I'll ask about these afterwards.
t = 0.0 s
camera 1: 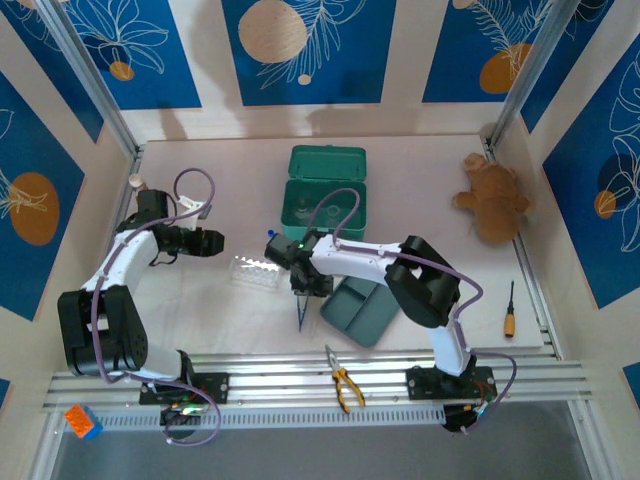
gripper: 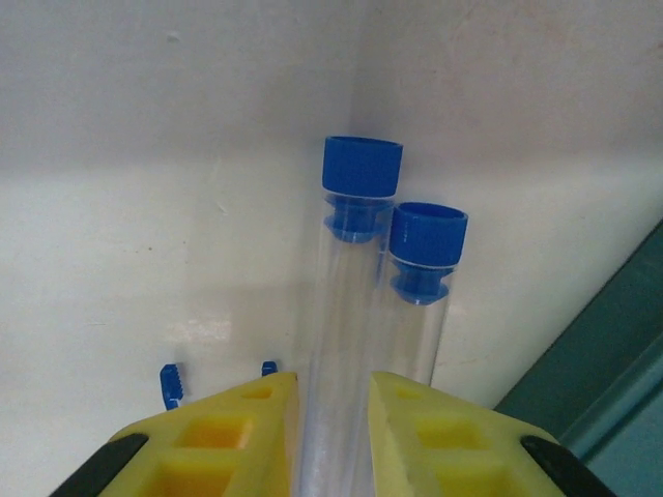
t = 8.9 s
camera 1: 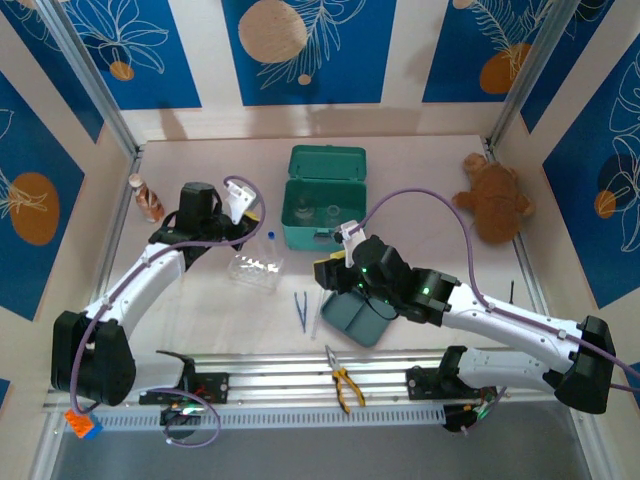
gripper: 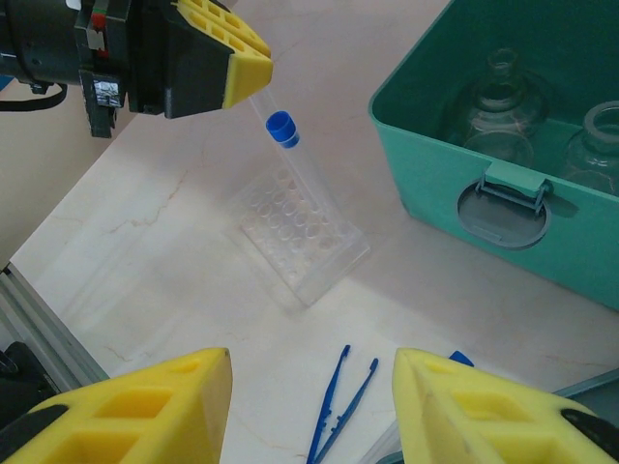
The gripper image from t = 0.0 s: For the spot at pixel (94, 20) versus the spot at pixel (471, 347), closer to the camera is the spot at pixel (94, 20).
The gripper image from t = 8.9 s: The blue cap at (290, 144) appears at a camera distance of 23 cm.
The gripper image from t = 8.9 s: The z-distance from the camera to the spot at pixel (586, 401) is 23 cm.
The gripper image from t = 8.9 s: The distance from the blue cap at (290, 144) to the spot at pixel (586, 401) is 24 cm.
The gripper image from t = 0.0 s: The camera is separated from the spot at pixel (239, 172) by 9 cm.
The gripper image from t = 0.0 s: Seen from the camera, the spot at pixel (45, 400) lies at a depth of 11 cm.
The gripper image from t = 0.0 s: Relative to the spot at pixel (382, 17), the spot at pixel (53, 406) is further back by 3 cm.
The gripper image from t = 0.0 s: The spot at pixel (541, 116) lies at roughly 9 cm from the camera.
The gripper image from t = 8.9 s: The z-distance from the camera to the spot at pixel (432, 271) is 31 cm.
